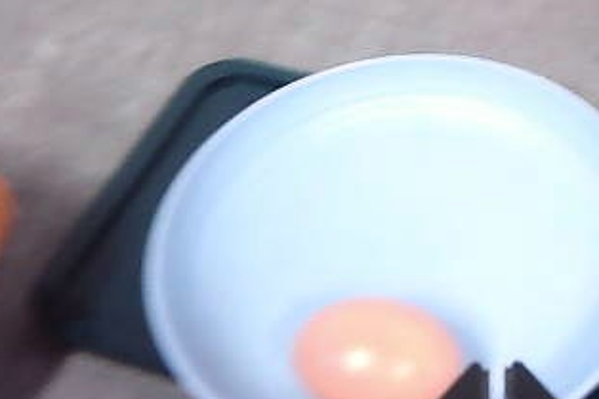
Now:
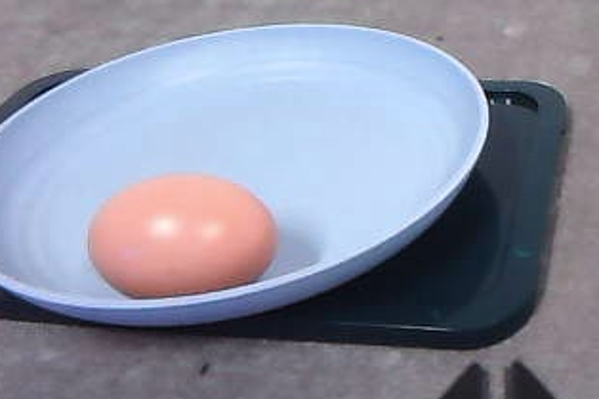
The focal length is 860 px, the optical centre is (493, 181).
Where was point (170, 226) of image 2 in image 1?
[367, 372]
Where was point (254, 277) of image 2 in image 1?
out of view
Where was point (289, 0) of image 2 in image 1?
out of view
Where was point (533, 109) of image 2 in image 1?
out of view
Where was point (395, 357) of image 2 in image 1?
out of view
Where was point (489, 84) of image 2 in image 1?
out of view
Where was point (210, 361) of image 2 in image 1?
out of view
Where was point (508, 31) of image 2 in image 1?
out of view
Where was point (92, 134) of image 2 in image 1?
[266, 171]
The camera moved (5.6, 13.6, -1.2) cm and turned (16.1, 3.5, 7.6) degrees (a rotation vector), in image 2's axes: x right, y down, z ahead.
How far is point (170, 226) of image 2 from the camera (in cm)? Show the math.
Same point in image 1: (367, 372)
Lens distortion: small
Corrected for the turn = (367, 372) rotated by (-16.1, -3.5, -7.6) degrees = (342, 675)
Disparity in y = 675 − 226 = 449 px
Pixels from centre = 675 − 181 = 494 px
Depth = (focal length × move down − pixels from centre × move ahead) ÷ disparity = (860 × 13.6 − 494 × (-1.2)) ÷ 449 = (11696 − (-592.8)) ÷ 449 = 12288.8 ÷ 449 = 27.4 cm
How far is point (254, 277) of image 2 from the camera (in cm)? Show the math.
Same point in image 1: out of view, so can't triangulate
Depth ≈ 28.5 cm
